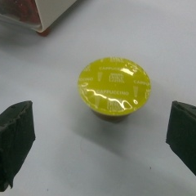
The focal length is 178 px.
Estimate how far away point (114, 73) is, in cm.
13.5
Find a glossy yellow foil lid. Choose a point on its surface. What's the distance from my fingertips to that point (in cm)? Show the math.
Where the fingertips would meet: pixel (97, 108), depth ≈ 11.2 cm
Glossy yellow foil lid: pixel (113, 86), depth ≈ 12.9 cm
Forward = object depth - fingertip depth = 12.9 - 11.2 = 1.7 cm
Right of the fingertips ≈ 1.3 cm
Down from the fingertips ≈ -1.4 cm
Total distance = √(forward² + right² + down²) = √(1.7² + 1.3² + (-1.4)²) = 2.6 cm
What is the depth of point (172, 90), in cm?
16.9
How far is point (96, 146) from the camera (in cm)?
14.4
